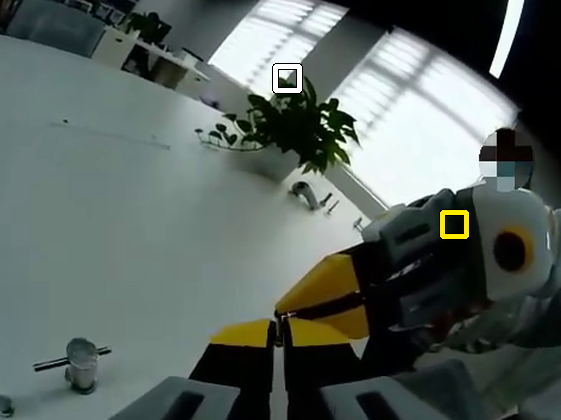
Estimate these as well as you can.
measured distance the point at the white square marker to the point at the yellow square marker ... 125 inches.
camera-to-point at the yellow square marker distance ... 5 inches.
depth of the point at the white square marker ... 112 inches.
